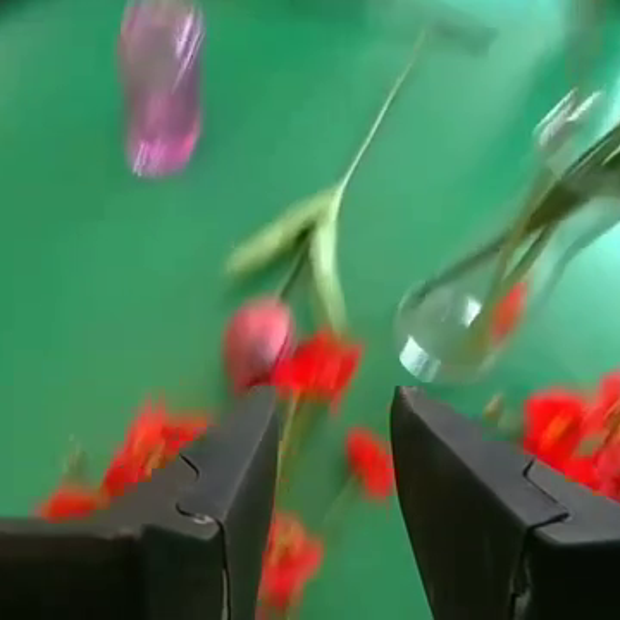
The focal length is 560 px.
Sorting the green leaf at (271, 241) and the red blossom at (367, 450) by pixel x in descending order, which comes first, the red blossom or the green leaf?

The red blossom

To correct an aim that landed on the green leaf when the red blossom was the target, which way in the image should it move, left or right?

Right

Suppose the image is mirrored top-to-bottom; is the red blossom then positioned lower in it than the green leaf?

No

